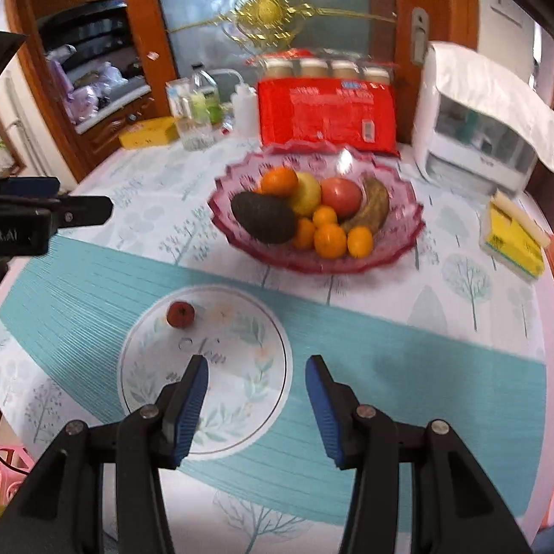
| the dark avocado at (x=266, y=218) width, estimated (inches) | 2.0 |
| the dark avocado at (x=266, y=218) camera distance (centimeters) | 27.4 |
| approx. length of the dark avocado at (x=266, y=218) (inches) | 2.9 |
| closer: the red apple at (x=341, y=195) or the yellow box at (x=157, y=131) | red apple |
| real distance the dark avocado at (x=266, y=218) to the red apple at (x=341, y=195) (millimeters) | 114 |
